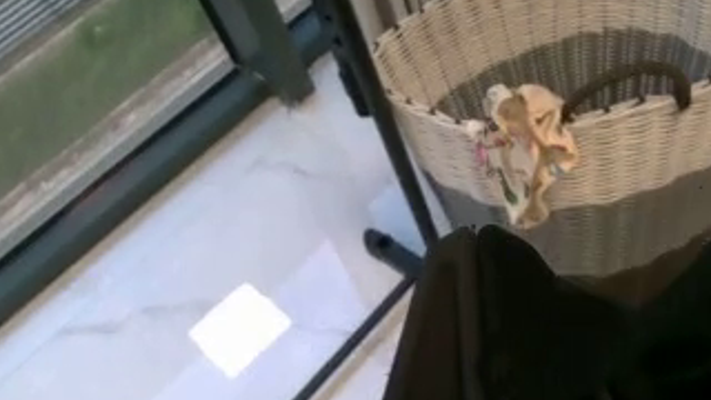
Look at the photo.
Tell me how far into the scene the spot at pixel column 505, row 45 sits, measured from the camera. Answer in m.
1.12 m
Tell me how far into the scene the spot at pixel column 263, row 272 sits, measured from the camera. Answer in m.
1.42 m
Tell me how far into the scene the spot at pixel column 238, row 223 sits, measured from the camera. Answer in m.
1.53 m
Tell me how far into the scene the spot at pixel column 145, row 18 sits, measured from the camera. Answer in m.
1.58 m
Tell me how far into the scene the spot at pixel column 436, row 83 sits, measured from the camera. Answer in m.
1.10 m
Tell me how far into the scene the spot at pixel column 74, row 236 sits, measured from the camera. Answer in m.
1.57 m
